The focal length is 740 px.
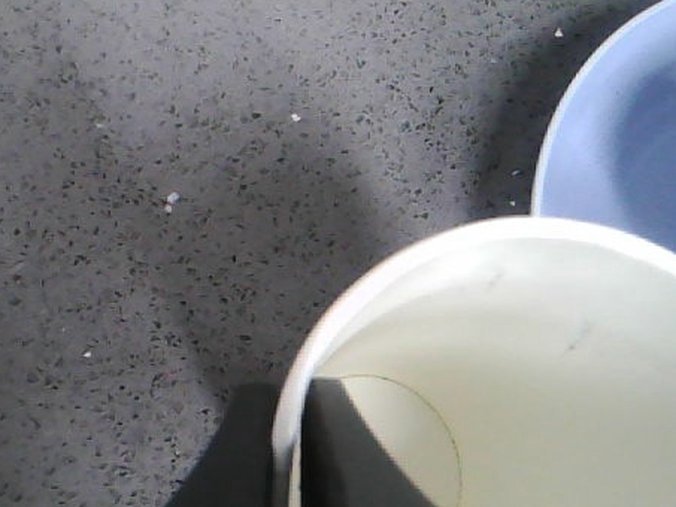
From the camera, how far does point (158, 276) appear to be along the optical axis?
0.778ft

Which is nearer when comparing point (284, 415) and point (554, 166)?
point (284, 415)

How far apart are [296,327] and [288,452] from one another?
0.138 metres

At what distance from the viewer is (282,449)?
0.324ft

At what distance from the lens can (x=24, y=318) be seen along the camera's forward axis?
228mm

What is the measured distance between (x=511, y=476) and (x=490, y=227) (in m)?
0.080

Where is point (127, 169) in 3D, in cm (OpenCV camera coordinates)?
(-7.2, -2.9, 24.7)

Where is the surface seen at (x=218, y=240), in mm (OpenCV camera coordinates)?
(-40, -4, 243)

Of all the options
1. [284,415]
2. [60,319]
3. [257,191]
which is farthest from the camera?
[257,191]

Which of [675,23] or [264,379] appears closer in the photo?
[264,379]

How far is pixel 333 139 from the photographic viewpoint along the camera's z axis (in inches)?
10.20

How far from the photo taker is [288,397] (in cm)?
10.3

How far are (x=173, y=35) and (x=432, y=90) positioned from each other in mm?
96

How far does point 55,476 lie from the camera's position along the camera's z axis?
0.214 meters

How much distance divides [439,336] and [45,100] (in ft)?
0.562

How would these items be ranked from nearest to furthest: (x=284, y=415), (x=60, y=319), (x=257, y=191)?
(x=284, y=415), (x=60, y=319), (x=257, y=191)

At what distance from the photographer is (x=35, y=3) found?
26.3cm

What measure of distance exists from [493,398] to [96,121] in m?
0.165

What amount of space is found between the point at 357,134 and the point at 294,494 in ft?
0.564

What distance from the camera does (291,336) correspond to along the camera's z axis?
0.773 feet

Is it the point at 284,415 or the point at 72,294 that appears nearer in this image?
the point at 284,415

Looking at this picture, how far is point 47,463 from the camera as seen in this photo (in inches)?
8.47

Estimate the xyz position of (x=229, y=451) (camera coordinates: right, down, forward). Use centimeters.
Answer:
(-1.4, 2.5, 9.3)
